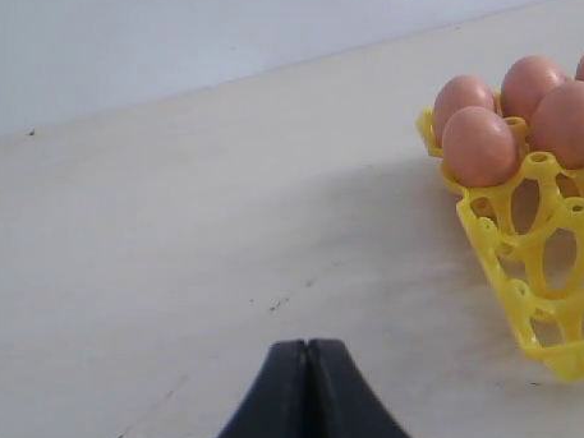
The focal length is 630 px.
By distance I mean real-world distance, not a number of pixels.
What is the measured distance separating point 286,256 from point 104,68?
13.79 inches

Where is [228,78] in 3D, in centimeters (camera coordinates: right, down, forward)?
(-6.8, -15.0, 67.1)

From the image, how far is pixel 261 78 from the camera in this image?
665mm

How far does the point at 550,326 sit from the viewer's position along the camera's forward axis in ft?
1.007

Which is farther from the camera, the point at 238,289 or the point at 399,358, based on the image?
the point at 238,289

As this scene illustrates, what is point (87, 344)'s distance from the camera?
38.0 centimetres

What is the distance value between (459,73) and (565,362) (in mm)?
360

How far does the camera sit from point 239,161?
0.527 metres

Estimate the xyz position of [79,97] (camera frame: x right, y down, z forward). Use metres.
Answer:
(-0.220, -0.126, 0.659)

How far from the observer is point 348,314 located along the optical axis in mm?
356

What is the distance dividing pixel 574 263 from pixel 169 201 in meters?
0.297

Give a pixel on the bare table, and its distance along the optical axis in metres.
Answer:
(84, 261), 0.453 metres

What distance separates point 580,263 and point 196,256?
238 millimetres

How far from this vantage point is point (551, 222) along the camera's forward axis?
328 millimetres

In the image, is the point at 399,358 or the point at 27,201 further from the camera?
the point at 27,201

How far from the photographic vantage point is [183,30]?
2.079 feet

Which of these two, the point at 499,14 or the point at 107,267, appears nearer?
the point at 107,267

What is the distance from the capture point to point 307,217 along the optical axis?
0.438 m
